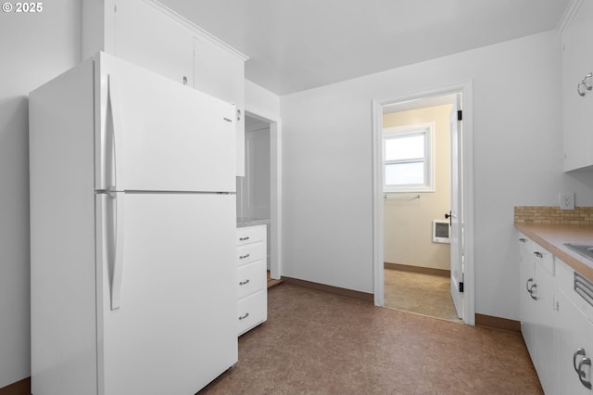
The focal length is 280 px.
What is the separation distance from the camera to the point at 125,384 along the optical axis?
3.96 feet

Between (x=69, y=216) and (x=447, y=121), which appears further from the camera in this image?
(x=447, y=121)

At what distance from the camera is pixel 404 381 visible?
5.60 feet

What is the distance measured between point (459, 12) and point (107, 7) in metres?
2.29

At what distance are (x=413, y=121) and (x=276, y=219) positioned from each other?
2.53m

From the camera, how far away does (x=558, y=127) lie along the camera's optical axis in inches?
85.7

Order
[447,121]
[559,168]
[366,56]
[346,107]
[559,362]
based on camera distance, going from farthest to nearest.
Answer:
[447,121]
[346,107]
[366,56]
[559,168]
[559,362]

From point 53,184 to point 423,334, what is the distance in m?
2.67

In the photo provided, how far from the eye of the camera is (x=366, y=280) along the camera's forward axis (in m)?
3.01

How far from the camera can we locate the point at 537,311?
1.60m

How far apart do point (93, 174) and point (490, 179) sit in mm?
2767

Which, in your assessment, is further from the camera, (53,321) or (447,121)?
(447,121)

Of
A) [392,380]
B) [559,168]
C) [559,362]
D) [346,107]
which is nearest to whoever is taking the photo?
[559,362]

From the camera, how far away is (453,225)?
2.88 metres

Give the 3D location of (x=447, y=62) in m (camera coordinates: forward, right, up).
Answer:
(2.58, 1.39, 1.23)

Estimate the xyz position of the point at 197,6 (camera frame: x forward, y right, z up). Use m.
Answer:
(1.94, -0.68, 1.31)

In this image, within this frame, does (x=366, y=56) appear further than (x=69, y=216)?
Yes

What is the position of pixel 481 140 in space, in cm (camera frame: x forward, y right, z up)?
(242, 159, 49)

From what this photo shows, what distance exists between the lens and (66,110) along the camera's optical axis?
1.28 m

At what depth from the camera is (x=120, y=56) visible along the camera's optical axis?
1732mm

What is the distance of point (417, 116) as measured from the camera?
13.8 ft

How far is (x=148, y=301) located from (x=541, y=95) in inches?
120

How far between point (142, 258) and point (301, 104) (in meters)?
2.74
